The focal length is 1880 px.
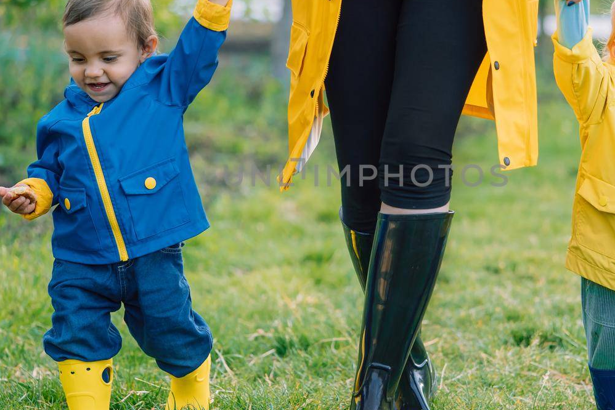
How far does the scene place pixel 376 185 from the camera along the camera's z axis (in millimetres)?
5239

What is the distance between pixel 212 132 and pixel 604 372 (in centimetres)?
1002

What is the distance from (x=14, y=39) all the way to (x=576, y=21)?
38.4 feet

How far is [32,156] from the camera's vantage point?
40.2ft

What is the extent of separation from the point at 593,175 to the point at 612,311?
1.21 feet

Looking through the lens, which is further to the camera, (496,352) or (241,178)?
(241,178)

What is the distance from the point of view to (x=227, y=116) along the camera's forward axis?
646 inches

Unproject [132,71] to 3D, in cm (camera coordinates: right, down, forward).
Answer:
(-48, -37, 517)

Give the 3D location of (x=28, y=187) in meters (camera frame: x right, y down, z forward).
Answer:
(-0.72, -0.05, 4.88)

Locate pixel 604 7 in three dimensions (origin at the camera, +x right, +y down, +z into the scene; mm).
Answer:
(988, -659, 6209)

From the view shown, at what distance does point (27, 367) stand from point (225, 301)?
1574 mm

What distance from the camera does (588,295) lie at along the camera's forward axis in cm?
511

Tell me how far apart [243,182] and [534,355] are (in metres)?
5.94

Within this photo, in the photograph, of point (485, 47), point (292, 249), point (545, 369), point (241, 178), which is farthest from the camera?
point (241, 178)

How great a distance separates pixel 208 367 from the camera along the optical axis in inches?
215

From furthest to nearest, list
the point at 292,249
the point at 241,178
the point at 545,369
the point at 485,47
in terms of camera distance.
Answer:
the point at 241,178 → the point at 292,249 → the point at 545,369 → the point at 485,47

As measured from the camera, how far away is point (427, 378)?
554 centimetres

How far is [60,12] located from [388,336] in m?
8.47

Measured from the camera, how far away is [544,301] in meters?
7.75

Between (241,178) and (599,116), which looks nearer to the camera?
(599,116)

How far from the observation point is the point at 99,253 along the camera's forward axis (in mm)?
4979

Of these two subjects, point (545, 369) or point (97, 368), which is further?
point (545, 369)

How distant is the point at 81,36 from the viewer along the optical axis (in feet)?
16.6
